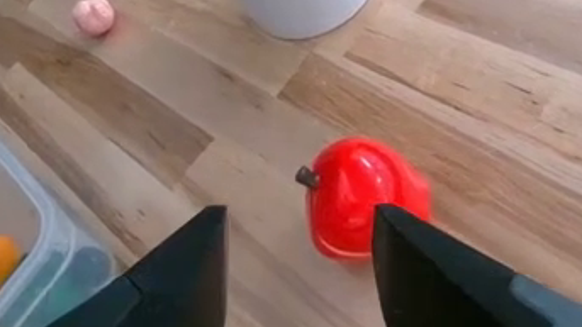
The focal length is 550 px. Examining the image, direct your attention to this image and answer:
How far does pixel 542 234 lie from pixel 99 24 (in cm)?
34.9

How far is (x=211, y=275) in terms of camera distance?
8.4 centimetres

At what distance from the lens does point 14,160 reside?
29.4cm

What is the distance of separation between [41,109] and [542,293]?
1.421 feet

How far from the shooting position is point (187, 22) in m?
0.413

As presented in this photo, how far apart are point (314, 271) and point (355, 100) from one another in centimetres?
10.5

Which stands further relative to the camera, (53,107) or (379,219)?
(53,107)

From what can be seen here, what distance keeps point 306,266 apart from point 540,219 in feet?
0.385

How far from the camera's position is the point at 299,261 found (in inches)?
11.88

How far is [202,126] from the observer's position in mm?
364

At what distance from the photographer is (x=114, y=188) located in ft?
1.210

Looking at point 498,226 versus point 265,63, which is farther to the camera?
point 265,63

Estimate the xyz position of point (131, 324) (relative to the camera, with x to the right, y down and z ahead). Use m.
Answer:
(-0.018, 0.018, 0.061)

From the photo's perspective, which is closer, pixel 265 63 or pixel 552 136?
pixel 552 136

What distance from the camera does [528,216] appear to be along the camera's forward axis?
0.894 ft

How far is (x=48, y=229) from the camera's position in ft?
0.864

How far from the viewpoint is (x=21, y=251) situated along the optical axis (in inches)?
14.51

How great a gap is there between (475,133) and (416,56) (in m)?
0.062

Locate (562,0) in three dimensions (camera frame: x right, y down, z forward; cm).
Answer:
(15.1, -9.1, 31.3)

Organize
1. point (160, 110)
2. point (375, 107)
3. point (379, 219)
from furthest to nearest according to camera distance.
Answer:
point (160, 110) → point (375, 107) → point (379, 219)

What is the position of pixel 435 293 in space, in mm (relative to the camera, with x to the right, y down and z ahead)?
(20, 18, 79)

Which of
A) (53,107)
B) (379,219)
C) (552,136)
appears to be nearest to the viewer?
(379,219)

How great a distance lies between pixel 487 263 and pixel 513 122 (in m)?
0.233
